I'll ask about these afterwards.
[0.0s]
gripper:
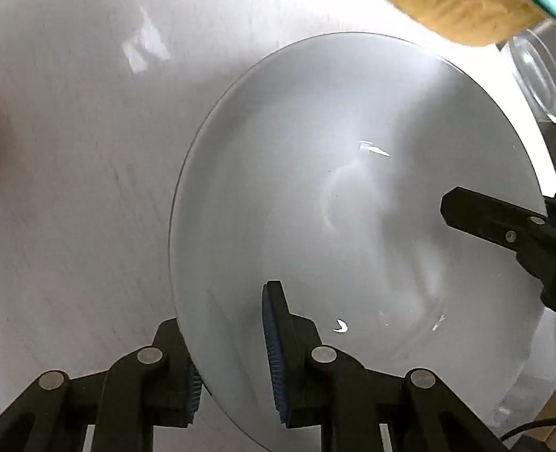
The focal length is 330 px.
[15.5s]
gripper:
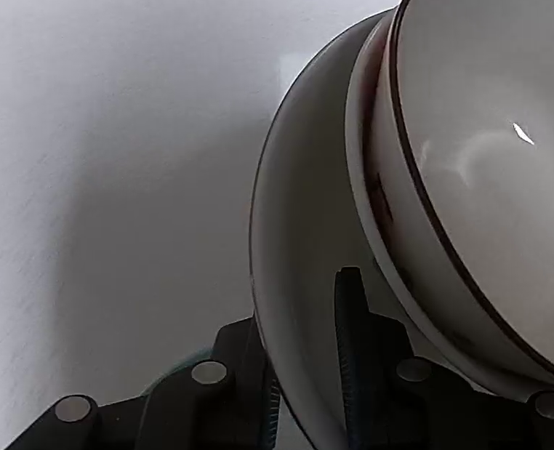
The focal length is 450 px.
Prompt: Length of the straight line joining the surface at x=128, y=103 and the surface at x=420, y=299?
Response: 25.9 cm.

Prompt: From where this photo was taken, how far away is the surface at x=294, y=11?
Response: 33.5 cm.

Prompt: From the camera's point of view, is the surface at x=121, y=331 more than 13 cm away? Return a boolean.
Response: True

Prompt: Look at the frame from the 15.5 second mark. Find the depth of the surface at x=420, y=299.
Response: 9.5 cm.

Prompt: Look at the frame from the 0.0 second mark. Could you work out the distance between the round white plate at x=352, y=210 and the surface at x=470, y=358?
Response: 10.0 cm.

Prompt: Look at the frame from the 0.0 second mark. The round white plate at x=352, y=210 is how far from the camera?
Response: 14.7 cm.

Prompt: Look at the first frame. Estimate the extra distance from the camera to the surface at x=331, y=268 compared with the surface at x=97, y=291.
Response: 2.2 cm.

